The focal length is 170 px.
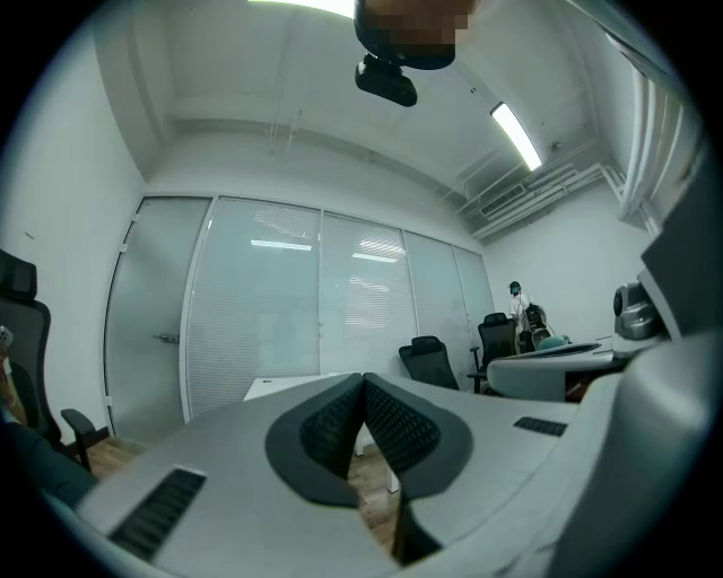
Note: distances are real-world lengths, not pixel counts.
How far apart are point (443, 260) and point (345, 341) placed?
186.8 cm

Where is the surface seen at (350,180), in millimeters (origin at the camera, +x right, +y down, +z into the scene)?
(-119, -1398, 2020)

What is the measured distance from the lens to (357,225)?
72.09 inches

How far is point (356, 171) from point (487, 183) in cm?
261.4

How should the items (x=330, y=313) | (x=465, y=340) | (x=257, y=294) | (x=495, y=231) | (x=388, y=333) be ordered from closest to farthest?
(x=257, y=294) → (x=330, y=313) → (x=388, y=333) → (x=465, y=340) → (x=495, y=231)

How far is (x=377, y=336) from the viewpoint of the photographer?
1556mm

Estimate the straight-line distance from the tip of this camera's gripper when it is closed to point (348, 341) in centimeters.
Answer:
138.1

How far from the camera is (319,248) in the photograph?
1549 millimetres

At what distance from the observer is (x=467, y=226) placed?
10.445 feet

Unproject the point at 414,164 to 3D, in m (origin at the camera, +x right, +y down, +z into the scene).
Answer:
(0.805, -1.830, 2.166)

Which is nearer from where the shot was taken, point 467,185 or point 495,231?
point 467,185

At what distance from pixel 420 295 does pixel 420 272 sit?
301 millimetres

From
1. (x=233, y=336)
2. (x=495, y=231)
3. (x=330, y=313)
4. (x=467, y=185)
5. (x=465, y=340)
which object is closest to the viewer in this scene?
(x=233, y=336)

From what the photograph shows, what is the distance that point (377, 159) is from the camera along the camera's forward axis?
7.645ft

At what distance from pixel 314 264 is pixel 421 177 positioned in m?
2.63

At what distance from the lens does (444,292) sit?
2.15 m

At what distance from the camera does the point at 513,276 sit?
254.3 centimetres

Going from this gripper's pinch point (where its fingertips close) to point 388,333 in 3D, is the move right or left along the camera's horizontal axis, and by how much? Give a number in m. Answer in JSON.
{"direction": "right", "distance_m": 0.264}

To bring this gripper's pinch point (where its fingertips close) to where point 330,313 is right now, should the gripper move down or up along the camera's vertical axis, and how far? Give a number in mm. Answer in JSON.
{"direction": "down", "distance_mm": 171}

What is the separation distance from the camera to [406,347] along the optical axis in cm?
155.4

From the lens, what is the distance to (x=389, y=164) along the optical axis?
7.927 ft

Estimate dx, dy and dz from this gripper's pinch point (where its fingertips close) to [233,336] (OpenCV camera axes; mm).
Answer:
(-922, 310, 937)

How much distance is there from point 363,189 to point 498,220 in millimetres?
2638

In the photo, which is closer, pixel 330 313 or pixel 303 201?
pixel 330 313

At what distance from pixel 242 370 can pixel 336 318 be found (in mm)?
831

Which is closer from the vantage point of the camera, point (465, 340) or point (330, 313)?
point (330, 313)

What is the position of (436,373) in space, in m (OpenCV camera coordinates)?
(0.680, 0.767, 1.349)
